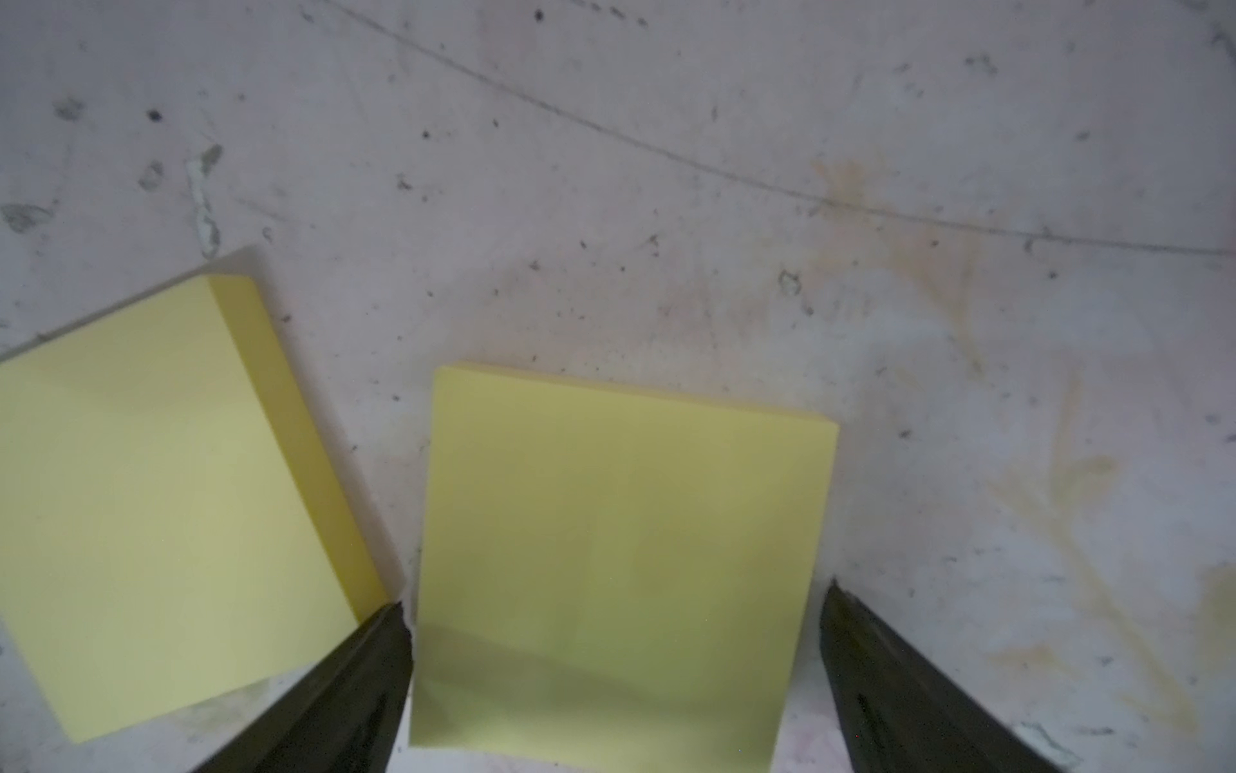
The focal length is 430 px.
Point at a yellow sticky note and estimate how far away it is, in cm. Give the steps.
Location: (624, 513)
Edges: (423, 551), (803, 607)
Size in pixels = √((803 - 423)² + (607 - 551)²) = 384 px
Physical size ≈ 7.7 cm
Distance from the camera = focal length × physical size / size in pixels = 430 × 7.7 / 384 = 8.6 cm
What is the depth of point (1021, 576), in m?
0.094
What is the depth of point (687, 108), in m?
0.085
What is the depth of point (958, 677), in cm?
9.8
